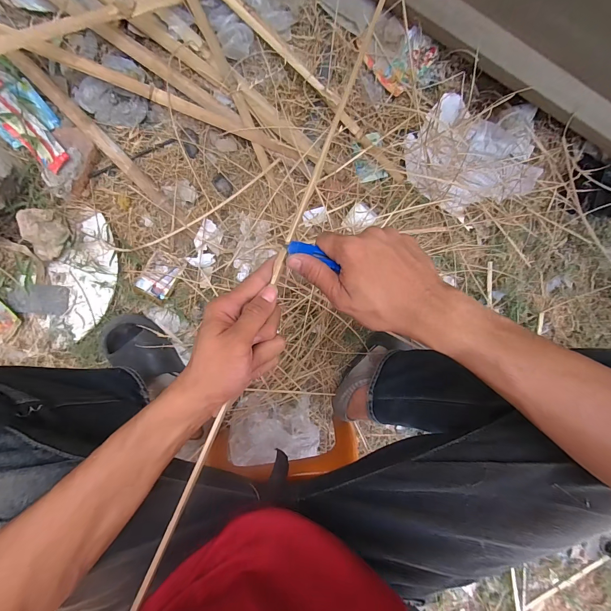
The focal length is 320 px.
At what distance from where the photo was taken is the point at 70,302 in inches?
26.26

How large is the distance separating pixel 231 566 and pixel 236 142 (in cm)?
70.2

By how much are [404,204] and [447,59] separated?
31.1 cm

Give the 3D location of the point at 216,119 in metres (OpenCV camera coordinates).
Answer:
(-0.176, -0.367, 0.640)

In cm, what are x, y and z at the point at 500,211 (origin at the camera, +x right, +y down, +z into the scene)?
(42.1, -20.3, 70.1)

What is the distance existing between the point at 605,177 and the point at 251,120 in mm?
803

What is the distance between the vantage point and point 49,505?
0.256 meters

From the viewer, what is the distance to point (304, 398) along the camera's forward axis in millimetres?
738

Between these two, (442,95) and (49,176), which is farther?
(442,95)

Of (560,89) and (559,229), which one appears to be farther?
(559,229)

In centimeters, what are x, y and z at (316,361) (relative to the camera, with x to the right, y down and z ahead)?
(2.4, 12.4, 71.4)

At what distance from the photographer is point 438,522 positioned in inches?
14.05

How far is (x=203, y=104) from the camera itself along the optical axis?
2.086 ft

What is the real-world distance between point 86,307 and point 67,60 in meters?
0.447

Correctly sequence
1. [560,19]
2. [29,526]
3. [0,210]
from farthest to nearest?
[560,19], [0,210], [29,526]

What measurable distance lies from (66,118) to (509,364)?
821 mm

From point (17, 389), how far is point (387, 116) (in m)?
0.766

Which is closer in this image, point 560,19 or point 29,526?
point 29,526

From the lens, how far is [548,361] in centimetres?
25.3

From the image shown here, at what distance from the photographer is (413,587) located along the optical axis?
1.232ft

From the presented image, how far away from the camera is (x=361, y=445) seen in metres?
0.753

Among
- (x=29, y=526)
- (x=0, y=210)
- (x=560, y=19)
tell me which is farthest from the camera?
(x=560, y=19)

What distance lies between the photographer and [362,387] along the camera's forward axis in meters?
0.625
